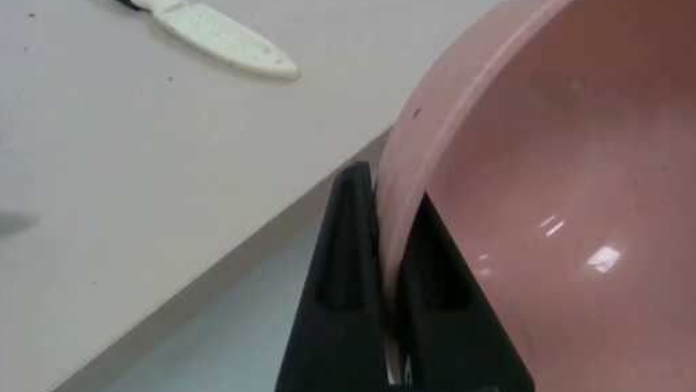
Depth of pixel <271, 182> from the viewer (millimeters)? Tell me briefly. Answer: The camera sees pixel <271, 182> at a depth of 189 mm.
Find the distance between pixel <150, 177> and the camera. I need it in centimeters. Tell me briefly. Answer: The camera is separated from pixel <150, 177> by 19.8 cm.
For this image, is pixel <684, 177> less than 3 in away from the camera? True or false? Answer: false
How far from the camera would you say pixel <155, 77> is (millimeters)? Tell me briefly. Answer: From where the picture was taken, pixel <155, 77> is about 251 mm away.
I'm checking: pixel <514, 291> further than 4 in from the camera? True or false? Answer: true
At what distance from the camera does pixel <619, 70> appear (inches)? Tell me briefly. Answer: The distance from the camera to pixel <619, 70> is 5.5 in.
